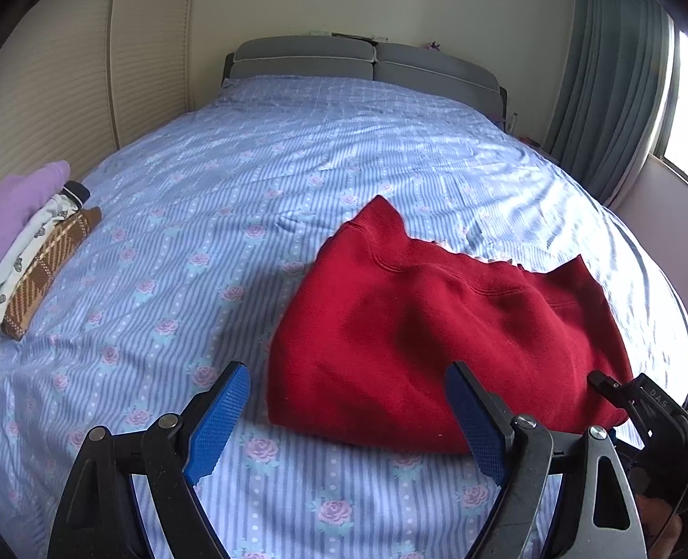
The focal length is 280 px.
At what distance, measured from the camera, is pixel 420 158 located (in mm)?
517

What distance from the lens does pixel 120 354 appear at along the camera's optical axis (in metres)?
0.179

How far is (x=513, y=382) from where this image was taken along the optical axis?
0.155m

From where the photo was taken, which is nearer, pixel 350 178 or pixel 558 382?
pixel 558 382

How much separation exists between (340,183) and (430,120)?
826mm

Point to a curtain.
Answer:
(615, 93)

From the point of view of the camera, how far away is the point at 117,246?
26.7 cm

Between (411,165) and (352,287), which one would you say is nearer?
(352,287)

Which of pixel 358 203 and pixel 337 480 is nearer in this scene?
pixel 337 480

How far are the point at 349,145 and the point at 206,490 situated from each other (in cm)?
56.9

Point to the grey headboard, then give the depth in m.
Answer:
(364,64), 1.319 m

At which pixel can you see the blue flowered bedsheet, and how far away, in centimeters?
(259, 183), 36.8 centimeters

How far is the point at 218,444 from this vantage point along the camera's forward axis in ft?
0.246

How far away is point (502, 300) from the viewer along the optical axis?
22.0 centimetres

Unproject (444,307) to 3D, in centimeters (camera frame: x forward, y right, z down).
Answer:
(19.6, 7.4, 2.0)

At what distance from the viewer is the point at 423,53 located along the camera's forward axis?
1.299 metres

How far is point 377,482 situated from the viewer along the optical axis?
0.490 feet

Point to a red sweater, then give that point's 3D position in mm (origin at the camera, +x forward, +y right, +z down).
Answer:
[442, 326], at (183, 68, 32)

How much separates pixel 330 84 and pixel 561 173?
112.9cm

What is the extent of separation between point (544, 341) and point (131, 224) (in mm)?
487

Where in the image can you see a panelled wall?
(53, 93)

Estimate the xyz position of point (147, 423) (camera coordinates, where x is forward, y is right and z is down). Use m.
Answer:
(0.148, -0.145, 0.104)
